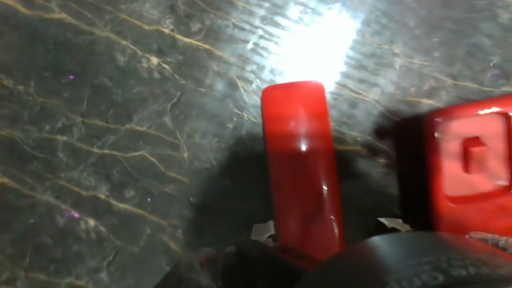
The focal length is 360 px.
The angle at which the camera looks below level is 83°.
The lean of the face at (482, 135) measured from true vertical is 89°.
